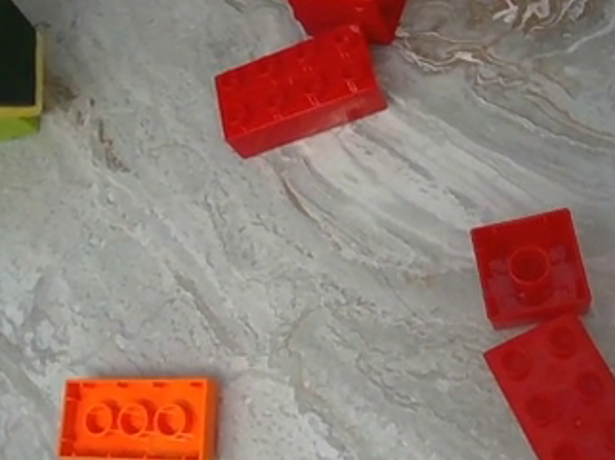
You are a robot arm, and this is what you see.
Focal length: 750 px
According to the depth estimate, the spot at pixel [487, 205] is 27.6 cm from the camera.
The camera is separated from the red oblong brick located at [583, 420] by 22.3 cm.
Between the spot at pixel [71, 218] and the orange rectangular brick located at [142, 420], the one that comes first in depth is the orange rectangular brick located at [142, 420].
